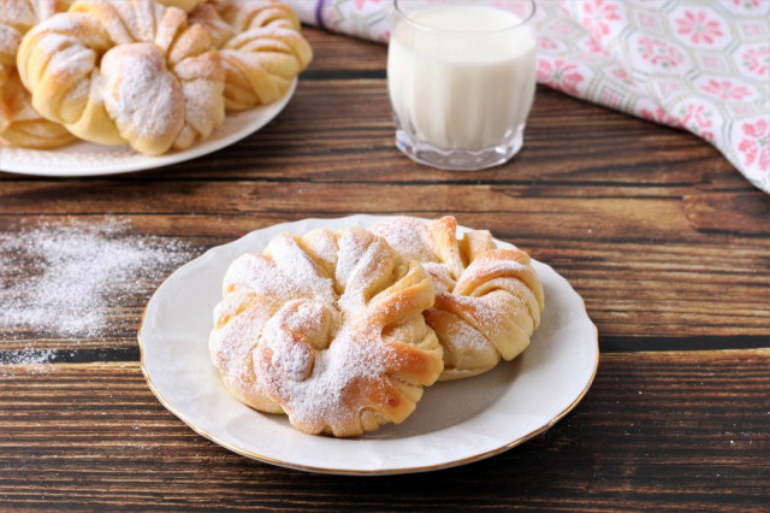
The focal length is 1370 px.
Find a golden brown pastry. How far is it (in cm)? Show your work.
Location: (327, 331)
Edge pixels: (214, 312), (440, 353)
Size in pixels = √((440 - 214)² + (353 - 312)²) = 230 px
Real size ≈ 9.9 cm
Distance from the camera = focal length × real size / size in pixels = 1370 × 9.9 / 230 = 59.0 cm
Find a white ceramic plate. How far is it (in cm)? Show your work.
Location: (388, 447)
Edge pixels: (142, 360), (579, 400)
Size in pixels = √((579 - 142)² + (400 - 360)²) = 439 px
Real size ≈ 19.4 cm
Distance from the camera = focal length × real size / size in pixels = 1370 × 19.4 / 439 = 60.5 cm
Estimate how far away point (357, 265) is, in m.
0.614
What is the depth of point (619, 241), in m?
0.783
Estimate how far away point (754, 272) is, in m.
0.756
